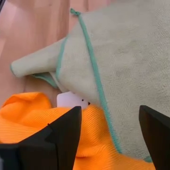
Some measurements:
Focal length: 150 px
Say whether the white tag located at (70, 100) is left of the gripper. Reply YES or NO. -> YES.
tcp to the white tag located at (70, 100) along the approach axis, how far
Answer in m. -> Estimated 0.101m.
